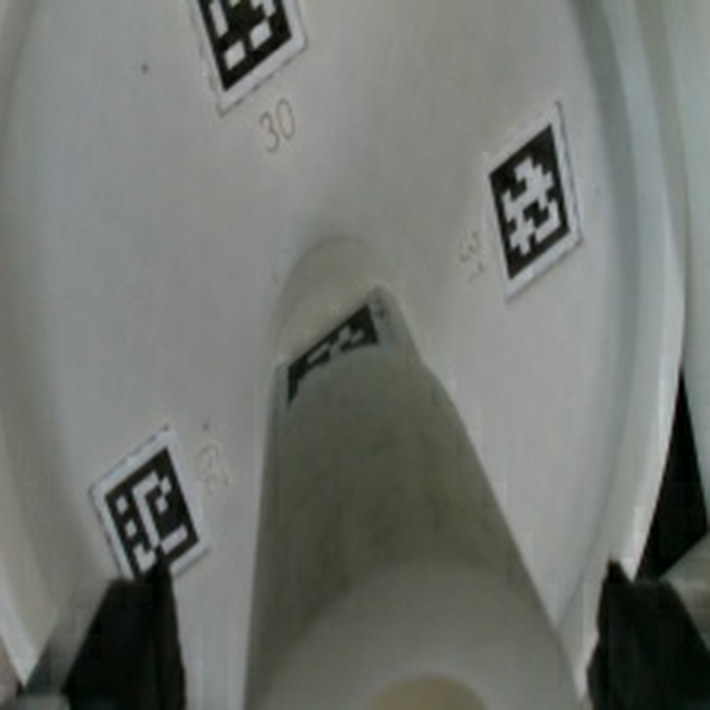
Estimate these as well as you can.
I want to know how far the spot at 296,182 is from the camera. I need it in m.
Roughly 0.140 metres from the viewpoint.
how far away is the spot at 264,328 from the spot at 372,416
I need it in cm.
6.5 centimetres or so.
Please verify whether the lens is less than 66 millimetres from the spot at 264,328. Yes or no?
No.
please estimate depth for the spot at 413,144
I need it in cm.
14.3 centimetres.
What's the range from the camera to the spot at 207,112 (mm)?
I'd estimate 134 millimetres.
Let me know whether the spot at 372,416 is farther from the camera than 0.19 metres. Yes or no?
No.
